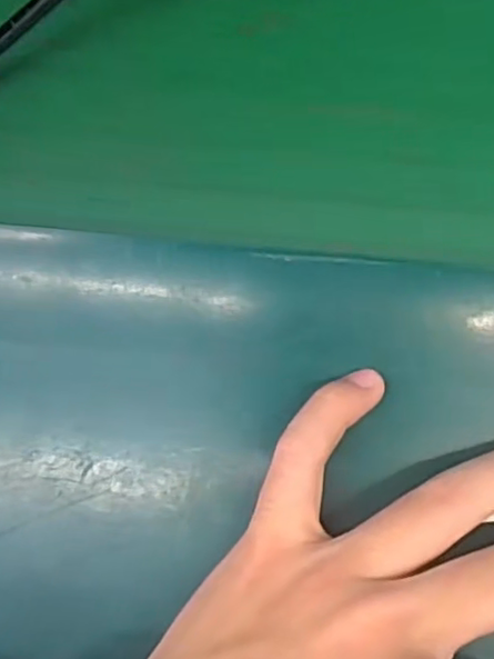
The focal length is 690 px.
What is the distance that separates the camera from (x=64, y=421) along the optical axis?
0.765 ft

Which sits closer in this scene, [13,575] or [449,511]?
[449,511]

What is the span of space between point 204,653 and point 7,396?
4.02 inches

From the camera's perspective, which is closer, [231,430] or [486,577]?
[486,577]

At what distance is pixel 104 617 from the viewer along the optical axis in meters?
0.225

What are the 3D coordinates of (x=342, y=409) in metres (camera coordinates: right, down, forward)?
(0.029, 0.024, 0.211)

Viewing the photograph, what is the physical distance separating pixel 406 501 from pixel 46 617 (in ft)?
0.388

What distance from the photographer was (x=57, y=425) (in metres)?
0.233

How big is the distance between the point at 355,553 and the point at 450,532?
0.027 m

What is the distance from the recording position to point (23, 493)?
0.760ft

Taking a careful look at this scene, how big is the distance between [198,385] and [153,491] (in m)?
0.036

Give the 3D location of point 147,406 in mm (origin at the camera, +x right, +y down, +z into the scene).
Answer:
(-33, 25, 231)

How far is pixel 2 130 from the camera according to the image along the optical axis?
26.1 cm

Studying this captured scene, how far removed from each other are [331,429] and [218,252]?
7.3 cm

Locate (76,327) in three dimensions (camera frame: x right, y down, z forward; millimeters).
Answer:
(-57, -1, 235)

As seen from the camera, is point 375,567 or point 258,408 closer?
point 375,567

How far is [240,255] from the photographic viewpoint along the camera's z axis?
9.28 inches

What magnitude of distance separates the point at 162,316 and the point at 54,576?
8.8 cm

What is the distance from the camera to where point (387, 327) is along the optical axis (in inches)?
8.93

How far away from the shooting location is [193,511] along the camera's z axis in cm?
22.7

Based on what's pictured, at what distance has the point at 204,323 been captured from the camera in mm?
233
